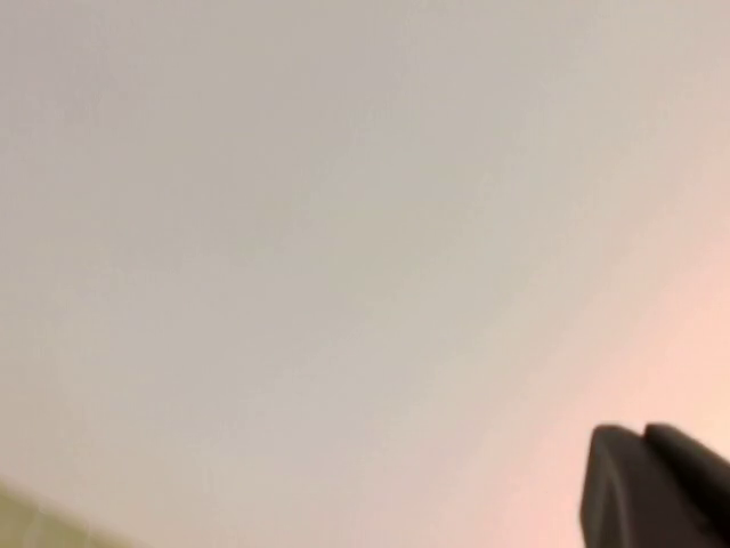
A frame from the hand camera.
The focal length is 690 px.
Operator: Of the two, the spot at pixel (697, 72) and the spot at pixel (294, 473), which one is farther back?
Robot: The spot at pixel (294, 473) is further.
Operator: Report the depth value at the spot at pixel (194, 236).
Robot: Its depth is about 44.3 cm.
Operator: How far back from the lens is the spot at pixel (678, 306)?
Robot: That's 47.3 cm.
